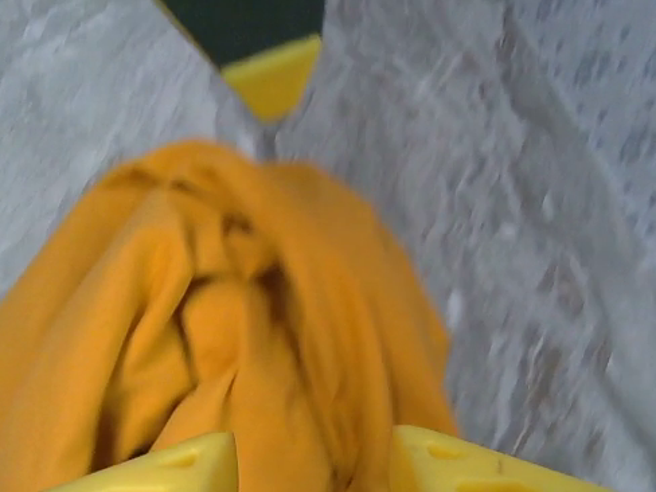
<question>Would you say pixel (19, 179) lies more than 70 centimetres from where the camera is?
A: Yes B: No</question>
<answer>B: No</answer>
<question>I'm wondering how far pixel (379, 390) is from pixel (257, 50).
A: 25.7 centimetres B: 11.2 centimetres C: 38.9 centimetres D: 17.0 centimetres</question>
<answer>D: 17.0 centimetres</answer>
<question>Give me the depth of pixel (194, 89).
A: 64.0 centimetres B: 41.2 centimetres C: 26.5 centimetres D: 17.1 centimetres</question>
<answer>B: 41.2 centimetres</answer>
<question>Estimate how far from the lens pixel (312, 264) is.
A: 13.0 centimetres B: 53.6 centimetres C: 26.4 centimetres</question>
<answer>C: 26.4 centimetres</answer>
